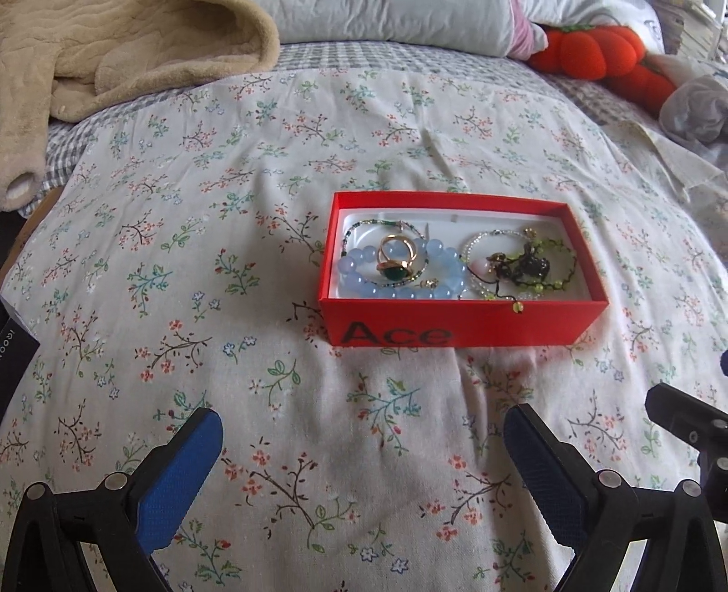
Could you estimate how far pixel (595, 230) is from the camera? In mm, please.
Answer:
About 288 mm
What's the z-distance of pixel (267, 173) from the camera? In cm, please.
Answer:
About 32.1 cm
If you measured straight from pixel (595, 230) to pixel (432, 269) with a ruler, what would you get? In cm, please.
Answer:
About 22.0 cm
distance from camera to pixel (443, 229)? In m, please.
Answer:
About 0.234 m
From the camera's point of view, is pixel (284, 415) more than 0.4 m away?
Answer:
No
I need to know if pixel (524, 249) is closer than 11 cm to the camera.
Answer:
No
